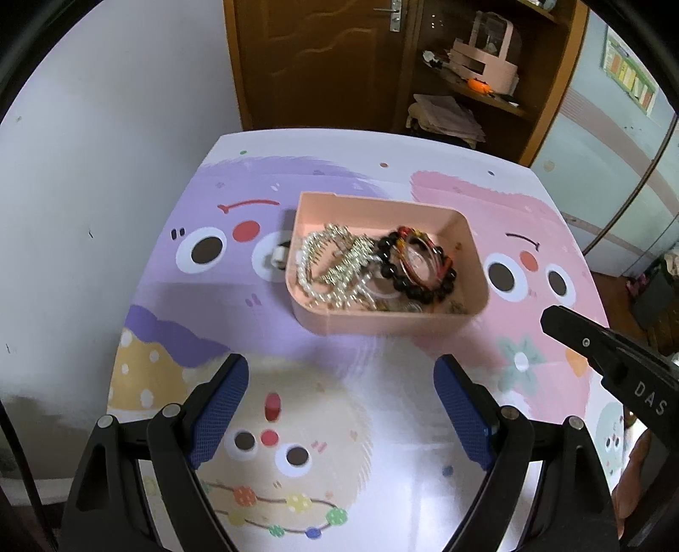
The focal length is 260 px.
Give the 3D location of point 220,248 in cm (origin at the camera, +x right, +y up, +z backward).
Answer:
(-13.4, 4.6, -27.5)

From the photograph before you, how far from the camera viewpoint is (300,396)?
20.3 cm

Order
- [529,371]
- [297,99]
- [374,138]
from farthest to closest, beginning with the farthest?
1. [297,99]
2. [374,138]
3. [529,371]

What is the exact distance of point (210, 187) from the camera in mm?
330

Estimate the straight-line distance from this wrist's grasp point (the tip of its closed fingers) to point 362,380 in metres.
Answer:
0.095

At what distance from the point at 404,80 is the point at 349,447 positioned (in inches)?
57.17

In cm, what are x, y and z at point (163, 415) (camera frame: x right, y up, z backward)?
(-5.8, -4.2, -6.5)

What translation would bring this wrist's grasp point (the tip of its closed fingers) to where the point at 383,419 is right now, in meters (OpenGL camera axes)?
(0.038, -0.074, -0.065)

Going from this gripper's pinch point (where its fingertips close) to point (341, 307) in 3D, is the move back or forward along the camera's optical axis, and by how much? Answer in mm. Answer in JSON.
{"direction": "forward", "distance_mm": 104}

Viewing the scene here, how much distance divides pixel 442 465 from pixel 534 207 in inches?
17.08

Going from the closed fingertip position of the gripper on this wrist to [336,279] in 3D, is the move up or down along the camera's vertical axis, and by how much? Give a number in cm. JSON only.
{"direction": "up", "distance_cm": 4.3}

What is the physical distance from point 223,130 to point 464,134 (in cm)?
115.0

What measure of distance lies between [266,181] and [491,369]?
0.359 metres

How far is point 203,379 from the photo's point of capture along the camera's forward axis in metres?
0.203

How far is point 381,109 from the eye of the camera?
3.780 feet

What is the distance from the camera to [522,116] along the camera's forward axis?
1.893ft

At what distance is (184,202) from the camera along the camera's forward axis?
31.4 centimetres

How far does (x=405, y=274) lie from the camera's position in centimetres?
23.0

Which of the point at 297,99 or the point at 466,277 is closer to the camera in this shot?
the point at 466,277

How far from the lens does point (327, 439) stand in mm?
186

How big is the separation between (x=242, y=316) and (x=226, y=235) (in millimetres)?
110

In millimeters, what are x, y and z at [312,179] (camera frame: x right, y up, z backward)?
(-34, 149, -338)

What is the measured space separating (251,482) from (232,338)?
131mm

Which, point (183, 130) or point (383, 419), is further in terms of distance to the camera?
point (183, 130)

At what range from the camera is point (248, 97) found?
3.616ft

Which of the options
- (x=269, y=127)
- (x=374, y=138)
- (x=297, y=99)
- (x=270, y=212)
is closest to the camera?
(x=270, y=212)

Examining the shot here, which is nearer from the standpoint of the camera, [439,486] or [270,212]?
[439,486]
